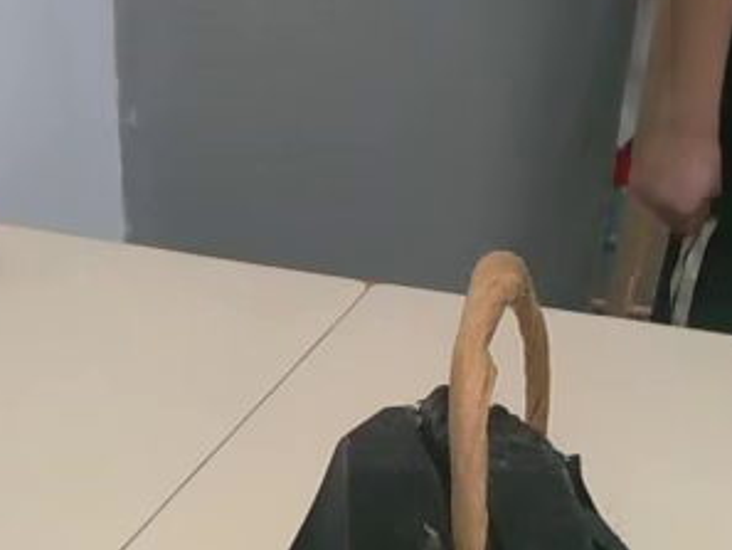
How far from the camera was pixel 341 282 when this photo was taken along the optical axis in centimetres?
66.4

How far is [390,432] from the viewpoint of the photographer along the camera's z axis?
7.8cm

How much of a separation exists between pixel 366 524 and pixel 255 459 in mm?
397

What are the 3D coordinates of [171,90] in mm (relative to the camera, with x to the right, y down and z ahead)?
(-193, -182, 981)

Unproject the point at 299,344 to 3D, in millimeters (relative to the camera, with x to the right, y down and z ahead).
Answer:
(-39, 41, 572)

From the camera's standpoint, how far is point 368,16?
93.6 cm

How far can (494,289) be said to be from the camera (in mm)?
93

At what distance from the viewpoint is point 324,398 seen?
51.0 centimetres

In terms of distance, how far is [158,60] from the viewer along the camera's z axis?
3.193 ft

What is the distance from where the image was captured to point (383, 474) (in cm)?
7.2

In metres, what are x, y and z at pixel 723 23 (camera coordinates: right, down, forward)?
(0.305, -0.214, 0.850)

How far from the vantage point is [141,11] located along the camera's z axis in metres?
0.959

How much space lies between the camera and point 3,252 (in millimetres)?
690
